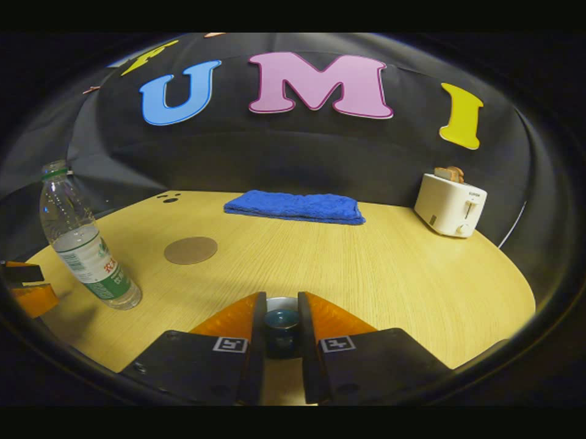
Q: What depth would a depth sensor at the camera report for the round brown coaster at [190, 250]? Tell me briefly.
A: Depth: 0.292 meters.
Q: which is nearer, the teacup lid at [281, 323] or the folded blue towel at [295, 207]
Tell me briefly.
A: I'd say the teacup lid.
Q: distance camera the surface at [141, 255]
Tell me briefly.
A: 0.257 meters from the camera.
Q: what depth is the surface at [376, 127] at
Tell me briefly.
A: About 0.398 meters from the camera.
Q: Guess how far the surface at [210, 137] is from the lens. Tell me briefly.
A: Its depth is about 0.484 meters.
Q: Estimate depth: the surface at [251, 210]. Tell me briefly.
A: Somewhere near 0.458 meters.
